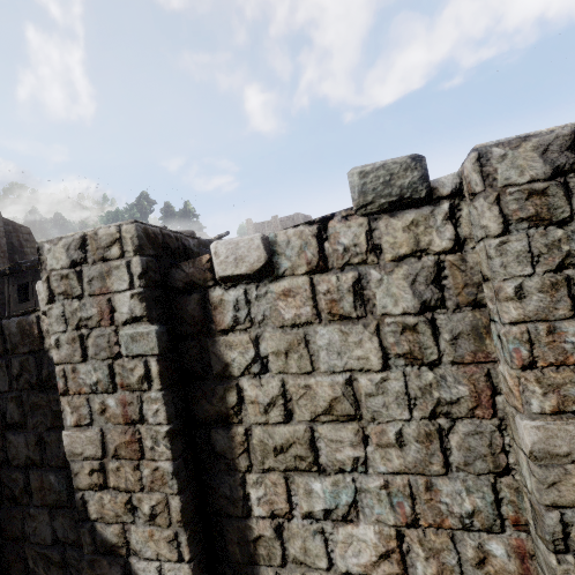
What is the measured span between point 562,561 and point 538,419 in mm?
1013

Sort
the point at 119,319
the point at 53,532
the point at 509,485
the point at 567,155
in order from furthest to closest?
the point at 53,532 → the point at 119,319 → the point at 509,485 → the point at 567,155

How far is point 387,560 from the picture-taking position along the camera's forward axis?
334cm

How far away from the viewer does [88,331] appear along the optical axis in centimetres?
371

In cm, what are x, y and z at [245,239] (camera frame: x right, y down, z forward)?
(-42, -46, 361)

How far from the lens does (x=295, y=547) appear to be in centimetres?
355

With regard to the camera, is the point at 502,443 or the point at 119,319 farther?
the point at 119,319

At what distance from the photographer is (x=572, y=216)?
8.73ft

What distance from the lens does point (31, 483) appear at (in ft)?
14.5

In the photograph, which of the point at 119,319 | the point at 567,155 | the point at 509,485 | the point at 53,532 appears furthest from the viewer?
the point at 53,532

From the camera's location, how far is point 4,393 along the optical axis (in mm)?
4548

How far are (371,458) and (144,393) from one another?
2229mm

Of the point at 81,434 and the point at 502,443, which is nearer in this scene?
the point at 502,443

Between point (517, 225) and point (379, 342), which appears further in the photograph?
point (379, 342)

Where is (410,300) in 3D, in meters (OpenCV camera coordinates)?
(1.08, 0.12, 3.30)

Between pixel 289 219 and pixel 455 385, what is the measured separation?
68448mm

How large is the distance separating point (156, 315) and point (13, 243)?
26314 mm

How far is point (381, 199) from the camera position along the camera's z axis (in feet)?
10.9

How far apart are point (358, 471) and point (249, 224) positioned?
68006 millimetres

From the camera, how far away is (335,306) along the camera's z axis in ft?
11.4

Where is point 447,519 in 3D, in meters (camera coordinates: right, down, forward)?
(1.38, 2.01, 3.21)

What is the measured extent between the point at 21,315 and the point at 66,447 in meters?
1.80

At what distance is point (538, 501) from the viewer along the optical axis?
8.94 feet
